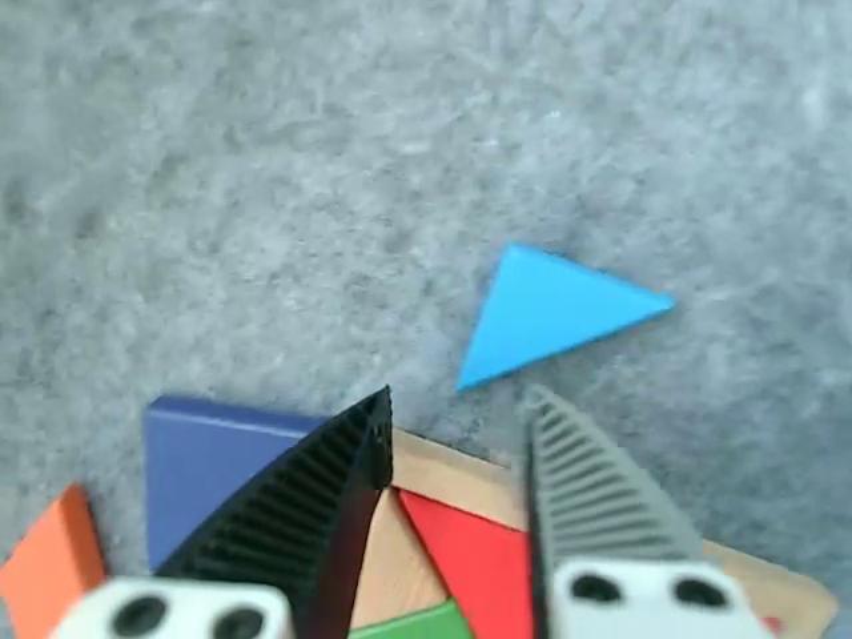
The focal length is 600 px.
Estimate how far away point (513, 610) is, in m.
0.14
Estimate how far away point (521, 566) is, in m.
0.14
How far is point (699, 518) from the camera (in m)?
0.14
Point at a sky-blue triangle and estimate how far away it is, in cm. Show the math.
Position in the image: (549, 305)
Edges: (529, 248), (568, 350)
Size in pixels = √((568 - 529)² + (350 - 248)²) = 109 px
Real size ≈ 2.2 cm
Distance from the camera = focal length · real size / size in pixels = 600 · 2.2 / 109 = 12.1 cm
